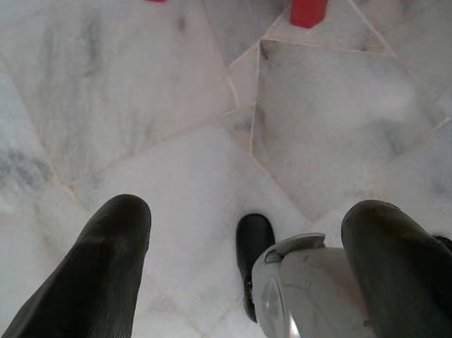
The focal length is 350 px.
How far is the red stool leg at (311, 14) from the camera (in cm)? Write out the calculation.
True size ≈ 5.9 cm
Edges: (291, 14), (325, 14)
Apparent size = 325 − 291 = 34 px
Depth = focal length × true size ÷ apparent size = 350 × 5.9 ÷ 34 = 60.7 cm
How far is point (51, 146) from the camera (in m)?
0.65
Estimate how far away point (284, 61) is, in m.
0.63
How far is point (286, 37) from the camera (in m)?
0.63
